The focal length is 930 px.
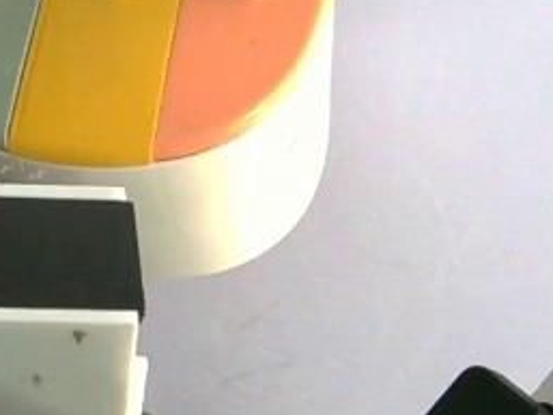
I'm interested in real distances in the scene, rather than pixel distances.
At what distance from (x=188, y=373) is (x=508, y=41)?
0.364 meters

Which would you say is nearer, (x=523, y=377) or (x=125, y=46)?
(x=125, y=46)

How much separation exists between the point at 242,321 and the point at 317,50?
0.343 metres

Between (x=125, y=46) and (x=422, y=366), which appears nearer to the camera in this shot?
(x=125, y=46)

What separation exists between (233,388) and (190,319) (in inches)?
2.76

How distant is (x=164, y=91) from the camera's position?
1.639 ft

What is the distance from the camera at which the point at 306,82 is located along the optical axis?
1.708ft

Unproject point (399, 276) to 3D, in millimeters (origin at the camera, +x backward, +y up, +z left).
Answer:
(-787, -57, -94)

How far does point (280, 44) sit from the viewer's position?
0.510 meters

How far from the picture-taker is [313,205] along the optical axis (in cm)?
79.5

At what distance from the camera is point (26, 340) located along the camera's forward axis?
0.324 ft

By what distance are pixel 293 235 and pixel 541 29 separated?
236 mm

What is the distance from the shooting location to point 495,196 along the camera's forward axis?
776 millimetres

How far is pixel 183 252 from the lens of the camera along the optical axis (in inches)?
23.11

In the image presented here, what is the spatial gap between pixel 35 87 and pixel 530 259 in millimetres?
432

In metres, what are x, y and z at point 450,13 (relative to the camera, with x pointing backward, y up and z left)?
(-0.777, 0.145, -0.126)

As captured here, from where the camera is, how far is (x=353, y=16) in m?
0.788

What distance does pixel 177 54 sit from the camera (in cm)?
50.8

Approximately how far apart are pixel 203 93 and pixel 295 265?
0.323 m

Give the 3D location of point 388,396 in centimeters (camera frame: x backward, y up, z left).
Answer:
(-79.2, -15.6, -8.9)
